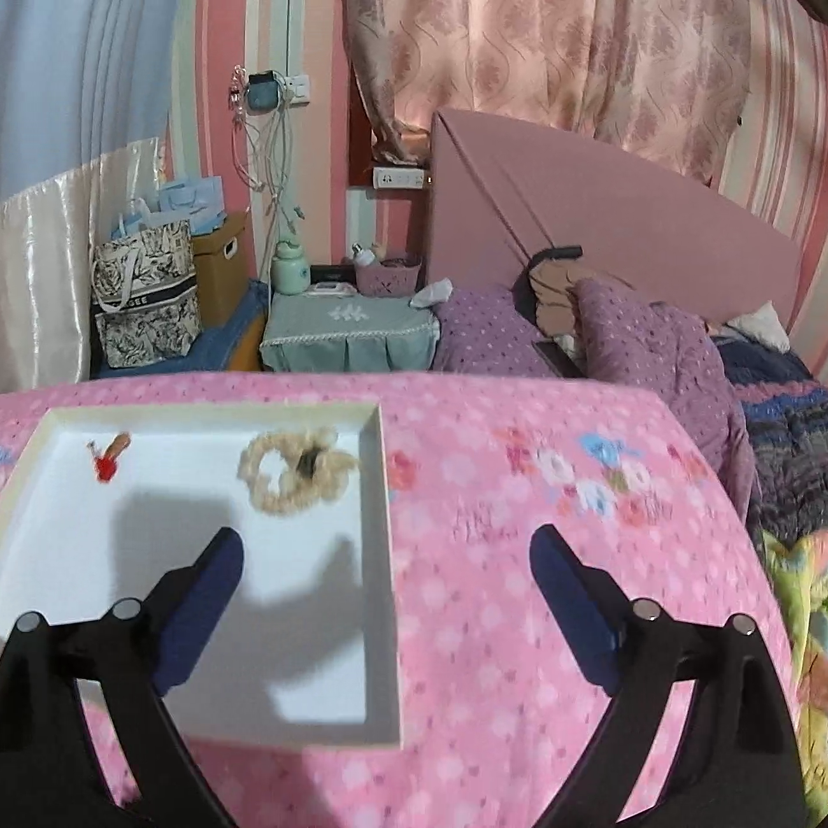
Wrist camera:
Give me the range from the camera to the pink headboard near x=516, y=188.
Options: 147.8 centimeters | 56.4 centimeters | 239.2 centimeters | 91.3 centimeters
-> 91.3 centimeters
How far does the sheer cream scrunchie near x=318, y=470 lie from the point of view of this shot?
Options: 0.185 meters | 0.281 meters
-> 0.281 meters
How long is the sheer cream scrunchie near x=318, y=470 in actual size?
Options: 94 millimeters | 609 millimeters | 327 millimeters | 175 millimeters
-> 94 millimeters
